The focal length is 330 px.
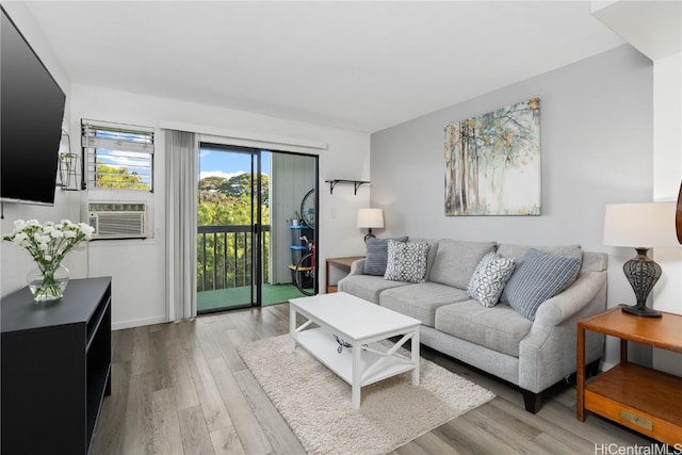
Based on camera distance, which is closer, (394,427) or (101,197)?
(394,427)

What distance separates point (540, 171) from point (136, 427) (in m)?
3.36

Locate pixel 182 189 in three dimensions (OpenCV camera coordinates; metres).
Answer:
(-1.68, -0.41, 3.46)

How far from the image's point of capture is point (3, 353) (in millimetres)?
1129

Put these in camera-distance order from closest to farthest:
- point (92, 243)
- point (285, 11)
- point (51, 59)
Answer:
point (285, 11), point (51, 59), point (92, 243)

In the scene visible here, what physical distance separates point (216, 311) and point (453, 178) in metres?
3.07

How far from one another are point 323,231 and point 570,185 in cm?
281

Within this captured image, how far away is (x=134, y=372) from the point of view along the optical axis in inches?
92.7

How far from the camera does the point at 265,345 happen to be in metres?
2.83

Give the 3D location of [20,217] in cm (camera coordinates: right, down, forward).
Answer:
(-180, -5, 183)

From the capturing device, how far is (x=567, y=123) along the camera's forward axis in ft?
8.59

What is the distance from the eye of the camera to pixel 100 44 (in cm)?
234

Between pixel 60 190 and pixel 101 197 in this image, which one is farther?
pixel 101 197

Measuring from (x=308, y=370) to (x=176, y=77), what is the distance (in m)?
2.70

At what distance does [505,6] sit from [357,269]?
2.67 m

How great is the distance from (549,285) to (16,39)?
3.08 metres

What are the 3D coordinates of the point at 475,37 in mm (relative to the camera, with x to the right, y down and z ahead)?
(917, -1290, 2221)

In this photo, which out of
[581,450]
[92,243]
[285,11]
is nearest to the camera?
[581,450]

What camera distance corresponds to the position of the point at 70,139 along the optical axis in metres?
2.97

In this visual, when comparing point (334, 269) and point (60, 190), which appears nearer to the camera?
point (60, 190)

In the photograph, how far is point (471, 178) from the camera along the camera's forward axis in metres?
3.33

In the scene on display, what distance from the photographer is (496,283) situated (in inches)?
95.9

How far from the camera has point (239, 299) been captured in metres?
4.06
